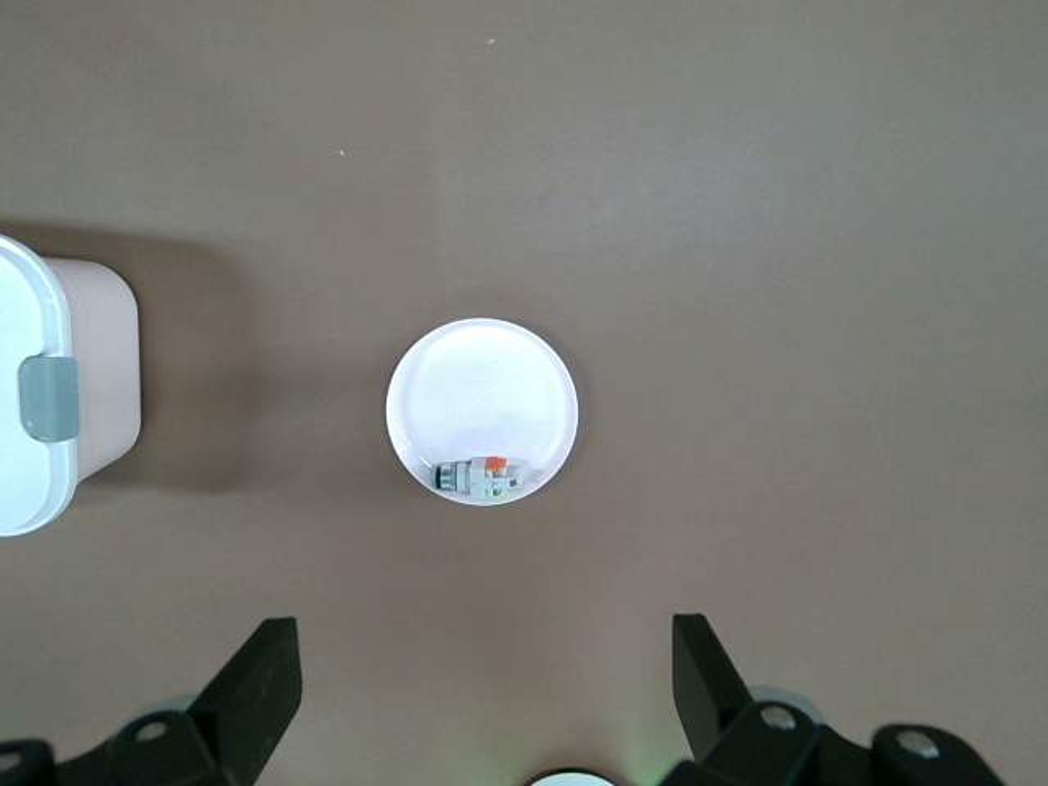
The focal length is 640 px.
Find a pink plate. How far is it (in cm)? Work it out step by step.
Position in the image: (483, 383)
Opposite edges: (415, 344), (549, 479)
Size in the image = √((549 − 415)² + (479 − 344)²) = 190 px
Real size ≈ 18.3 cm
Distance = focal length × real size / size in the image = 640 × 18.3 / 190 = 61.6 cm
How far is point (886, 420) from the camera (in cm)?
61.8
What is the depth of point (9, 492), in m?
0.487
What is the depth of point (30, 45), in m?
0.569
